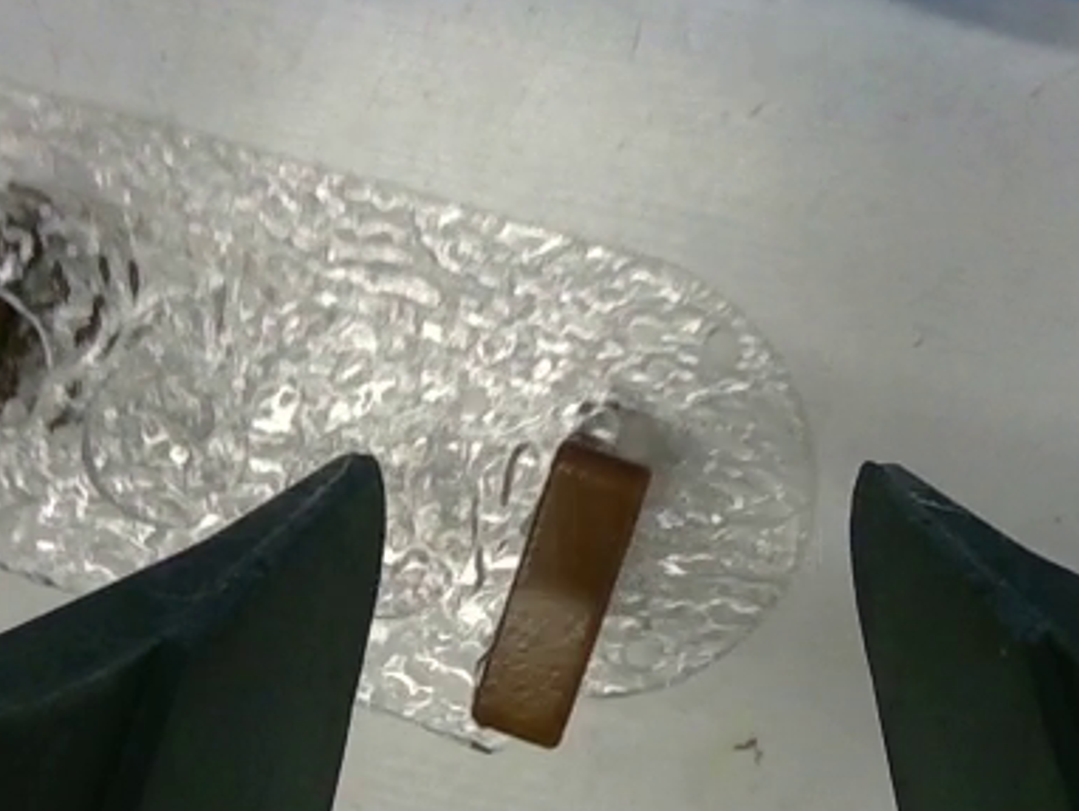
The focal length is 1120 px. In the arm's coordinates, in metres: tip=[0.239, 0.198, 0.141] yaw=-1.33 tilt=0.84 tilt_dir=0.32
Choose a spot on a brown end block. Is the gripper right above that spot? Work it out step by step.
Brown end block: pixel (594, 495)
Spot straight below the gripper: (672, 401)
Offset right in the picture ≈ -0.010 m
Offset up in the picture ≈ -0.011 m
Picture right, in the arm's axes = (cos(yaw), sin(yaw)) = (cos(-1.33), sin(-1.33)) = (0.238, -0.971)
Picture up, in the arm's axes = (-sin(yaw), cos(yaw)) = (0.971, 0.238)
Move = offset right × picture right + offset up × picture up = -0.010 × (0.238, -0.971) + (-0.011) × (0.971, 0.238) = (-0.013, 0.007) m
Target = tip + move = (0.239, 0.198) + (-0.013, 0.007) = (0.226, 0.205) m
Length of the move = √((-0.013)² + 0.007²) = 0.015 m
Lined up (within 0.02 m)? 0.015 < 0.02, so yes
